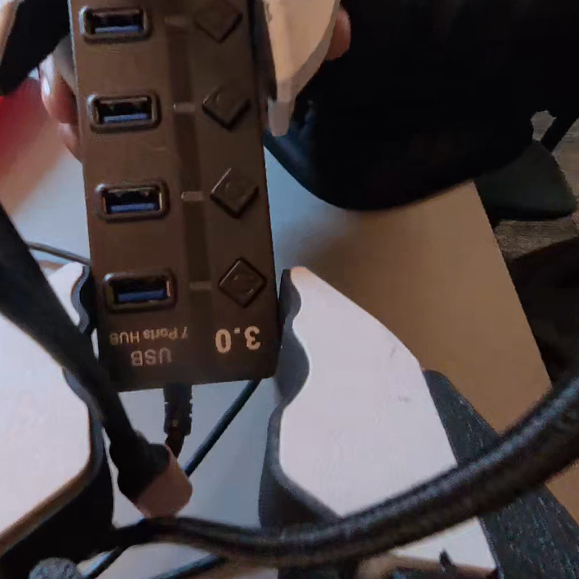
Identify the one closer to the camera: the long black USB hub @ (173, 97) or the copper plug @ (159, 485).
=> the copper plug
Which has the larger depth value, the spot at (436, 358) or the spot at (422, 93)?
=> the spot at (422, 93)
what is distance of the spot at (12, 448) to the camera
=> 6.7cm
I need to know: is the spot at (501, 38) over 60cm from the camera?
=> no
Depth to the spot at (194, 443), please.
=> 21.2cm
What is the distance between the camera and the spot at (382, 477)?
=> 7.5cm
I want to know how far the spot at (85, 540) is from the camera.
=> 6.8cm
